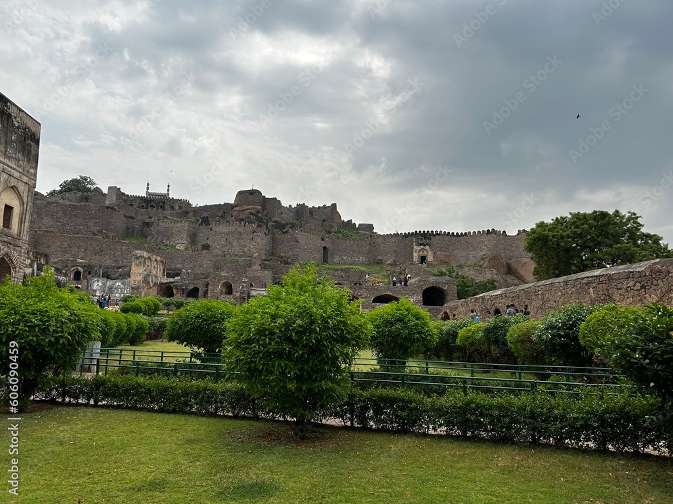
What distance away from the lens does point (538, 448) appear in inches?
271

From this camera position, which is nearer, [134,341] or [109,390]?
[109,390]

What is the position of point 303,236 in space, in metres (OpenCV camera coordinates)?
(-3.92, -1.79, 56.25)

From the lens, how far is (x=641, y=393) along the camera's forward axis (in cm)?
613

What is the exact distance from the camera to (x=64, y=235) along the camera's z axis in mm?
48863

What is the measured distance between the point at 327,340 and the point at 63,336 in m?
5.13

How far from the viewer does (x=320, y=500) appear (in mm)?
5164

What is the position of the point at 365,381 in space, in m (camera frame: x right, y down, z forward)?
(0.55, 2.46, 9.03)

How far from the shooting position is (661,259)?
10323 millimetres

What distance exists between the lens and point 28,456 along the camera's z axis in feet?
21.2

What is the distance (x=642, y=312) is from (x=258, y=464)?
18.2 feet

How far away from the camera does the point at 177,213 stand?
209ft

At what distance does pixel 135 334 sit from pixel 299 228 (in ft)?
124

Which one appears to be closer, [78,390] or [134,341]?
[78,390]

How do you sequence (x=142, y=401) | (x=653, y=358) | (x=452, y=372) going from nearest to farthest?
(x=653, y=358) < (x=142, y=401) < (x=452, y=372)

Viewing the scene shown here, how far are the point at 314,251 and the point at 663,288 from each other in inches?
1889

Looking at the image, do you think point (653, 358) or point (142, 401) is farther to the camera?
point (142, 401)

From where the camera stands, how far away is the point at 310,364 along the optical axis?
709 cm

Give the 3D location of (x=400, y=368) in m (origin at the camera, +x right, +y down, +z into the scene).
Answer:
(1.70, 3.09, 12.58)

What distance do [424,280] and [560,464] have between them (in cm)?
3408

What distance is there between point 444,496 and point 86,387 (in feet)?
25.5

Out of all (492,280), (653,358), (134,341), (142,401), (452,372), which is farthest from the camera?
(492,280)

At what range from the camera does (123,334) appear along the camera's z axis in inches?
714
